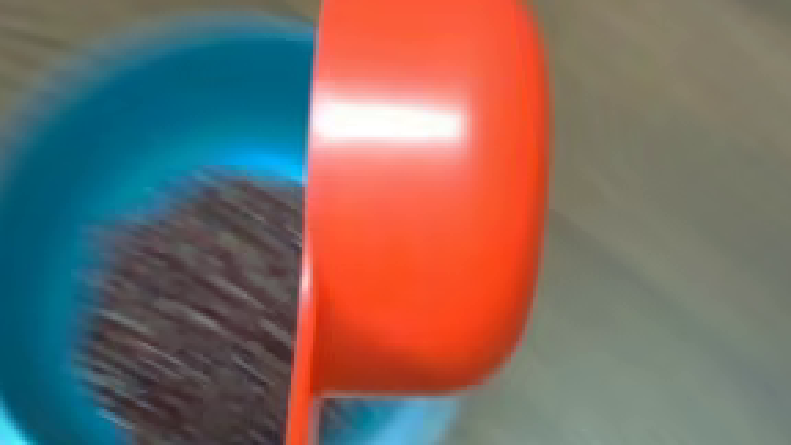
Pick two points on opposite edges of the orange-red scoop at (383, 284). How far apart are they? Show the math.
Real size ≈ 2.8 cm
Edge pixels: (303, 278), (530, 295)
Apparent size = sqrt((530 - 303)^2 + (295 - 278)^2) = 228 px
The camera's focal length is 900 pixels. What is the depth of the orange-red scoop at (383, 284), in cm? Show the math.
Distance = focal length * real size / apparent size = 900 * 2.8 / 228 = 11.1 cm
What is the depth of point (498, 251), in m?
0.11
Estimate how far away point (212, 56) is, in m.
0.32
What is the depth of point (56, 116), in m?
0.31
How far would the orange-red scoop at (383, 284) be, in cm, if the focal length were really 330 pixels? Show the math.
Distance = focal length * real size / apparent size = 330 * 2.8 / 228 = 4.1 cm
